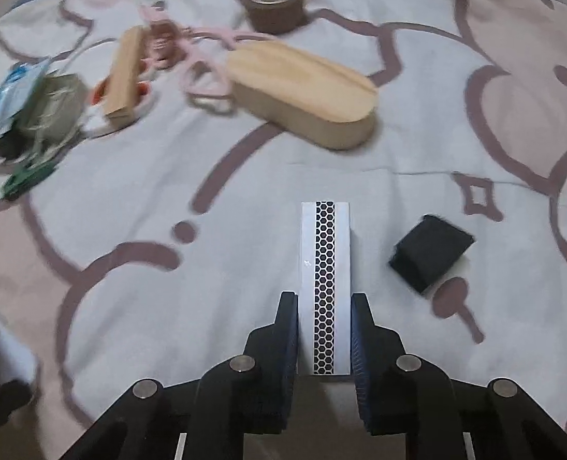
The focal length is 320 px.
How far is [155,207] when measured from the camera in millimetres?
153

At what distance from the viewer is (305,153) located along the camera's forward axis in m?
0.157

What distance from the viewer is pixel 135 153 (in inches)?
6.52

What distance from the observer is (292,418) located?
11.5 centimetres

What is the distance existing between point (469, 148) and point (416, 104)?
38 mm

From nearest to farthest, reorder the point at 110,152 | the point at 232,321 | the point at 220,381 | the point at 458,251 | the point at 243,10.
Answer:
the point at 220,381
the point at 458,251
the point at 232,321
the point at 110,152
the point at 243,10

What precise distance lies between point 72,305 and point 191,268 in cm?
7.4

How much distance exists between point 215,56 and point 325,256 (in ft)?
0.494

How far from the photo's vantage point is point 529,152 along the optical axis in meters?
0.142

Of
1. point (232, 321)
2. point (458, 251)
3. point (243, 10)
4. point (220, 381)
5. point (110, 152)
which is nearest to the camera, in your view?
point (220, 381)

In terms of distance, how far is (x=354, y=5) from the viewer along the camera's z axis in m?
0.184

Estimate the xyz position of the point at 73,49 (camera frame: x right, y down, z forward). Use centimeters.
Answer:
(-21.1, -16.9, 22.3)

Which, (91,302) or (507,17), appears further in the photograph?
(507,17)

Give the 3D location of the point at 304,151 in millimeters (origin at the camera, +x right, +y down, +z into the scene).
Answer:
(10, -39, 158)

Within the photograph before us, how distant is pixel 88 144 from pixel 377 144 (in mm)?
176

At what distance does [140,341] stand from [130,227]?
2.23 inches

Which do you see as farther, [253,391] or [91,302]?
[91,302]

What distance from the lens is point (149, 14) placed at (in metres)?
0.166

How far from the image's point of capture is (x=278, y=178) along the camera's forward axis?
0.504 ft

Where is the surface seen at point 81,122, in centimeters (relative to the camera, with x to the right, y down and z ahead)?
(-14.0, -7.1, 17.8)

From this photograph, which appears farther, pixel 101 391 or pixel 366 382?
pixel 101 391

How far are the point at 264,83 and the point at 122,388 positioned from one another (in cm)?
16.3

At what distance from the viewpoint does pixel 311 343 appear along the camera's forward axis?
106mm
